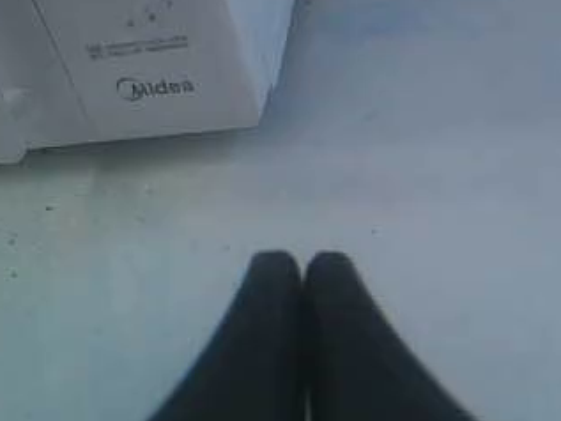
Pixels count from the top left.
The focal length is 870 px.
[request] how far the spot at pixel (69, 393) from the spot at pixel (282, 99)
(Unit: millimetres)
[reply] 177
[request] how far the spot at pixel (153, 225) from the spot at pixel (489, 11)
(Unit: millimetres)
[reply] 213
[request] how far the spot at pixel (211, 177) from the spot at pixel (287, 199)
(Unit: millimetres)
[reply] 41
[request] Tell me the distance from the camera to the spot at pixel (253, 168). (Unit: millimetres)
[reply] 398
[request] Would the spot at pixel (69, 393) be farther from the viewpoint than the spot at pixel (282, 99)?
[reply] no
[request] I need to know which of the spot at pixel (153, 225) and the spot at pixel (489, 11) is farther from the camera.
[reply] spot at pixel (489, 11)
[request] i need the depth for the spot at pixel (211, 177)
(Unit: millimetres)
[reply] 398
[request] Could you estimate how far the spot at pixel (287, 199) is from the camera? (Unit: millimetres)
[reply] 378
